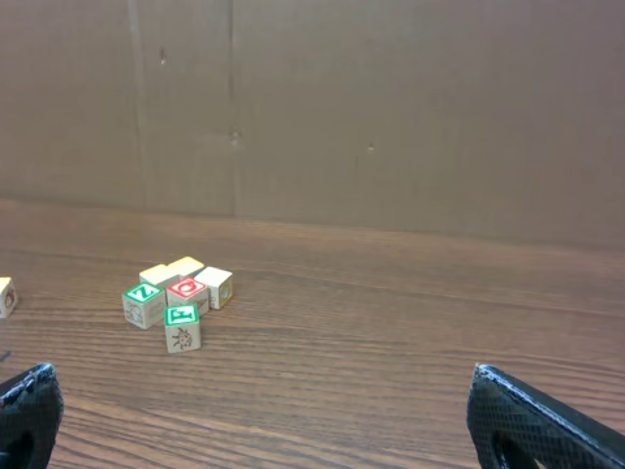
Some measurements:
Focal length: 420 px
Hey, can you tell me if the green-marked cube at <145, 298> is narrower than 80 millimeters?
Options: No | Yes
Answer: Yes
If the green-marked cube at <145, 298> marks the destination, how far should the red-marked cube at <189, 291> travel left/right, up/down and forward/back as the camera sees it?
Options: 40 millimeters to the left, 6 millimeters down, 15 millimeters back | 40 millimeters to the right, 6 millimeters down, 15 millimeters back
Answer: 40 millimeters to the left, 6 millimeters down, 15 millimeters back
